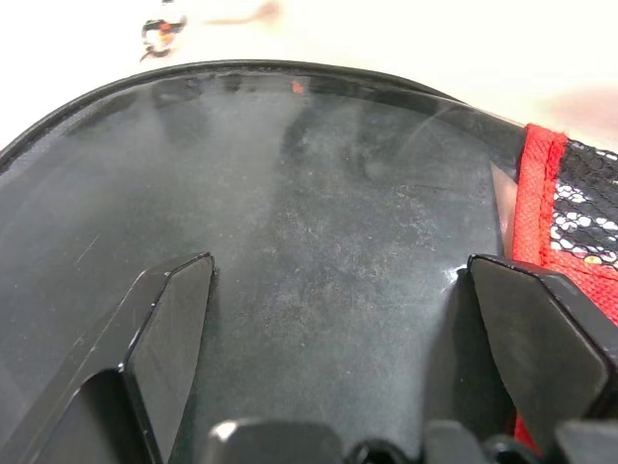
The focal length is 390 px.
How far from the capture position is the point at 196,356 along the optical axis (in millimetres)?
95

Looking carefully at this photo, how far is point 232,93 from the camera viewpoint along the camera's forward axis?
0.579 ft

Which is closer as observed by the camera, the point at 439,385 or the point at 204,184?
the point at 439,385

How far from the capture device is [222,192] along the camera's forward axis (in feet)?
0.453

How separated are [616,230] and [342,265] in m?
0.076

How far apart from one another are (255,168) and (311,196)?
26 mm

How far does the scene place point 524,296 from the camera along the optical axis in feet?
0.303

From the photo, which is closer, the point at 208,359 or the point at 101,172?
the point at 208,359

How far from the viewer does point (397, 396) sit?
0.093 metres

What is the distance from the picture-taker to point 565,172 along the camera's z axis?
11.8 cm

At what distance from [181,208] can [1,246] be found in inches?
2.19

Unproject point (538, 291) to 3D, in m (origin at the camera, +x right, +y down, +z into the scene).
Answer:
(0.051, 0.013, 0.086)

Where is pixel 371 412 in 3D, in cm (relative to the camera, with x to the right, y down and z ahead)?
(1.5, 4.3, 9.1)

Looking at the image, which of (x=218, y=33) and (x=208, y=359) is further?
(x=218, y=33)

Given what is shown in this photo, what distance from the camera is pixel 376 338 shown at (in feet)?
0.337

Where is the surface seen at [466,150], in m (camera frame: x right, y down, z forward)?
(0.059, -0.031, 0.146)

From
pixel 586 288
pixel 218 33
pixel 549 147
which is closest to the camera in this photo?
pixel 586 288

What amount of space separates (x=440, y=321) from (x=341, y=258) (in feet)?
0.109

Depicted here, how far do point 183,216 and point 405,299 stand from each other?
7.6 cm

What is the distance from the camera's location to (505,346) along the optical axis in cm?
9.3

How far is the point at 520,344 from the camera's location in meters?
0.089

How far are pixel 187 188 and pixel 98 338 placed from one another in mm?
84

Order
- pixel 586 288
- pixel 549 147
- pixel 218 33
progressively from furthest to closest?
pixel 218 33
pixel 549 147
pixel 586 288
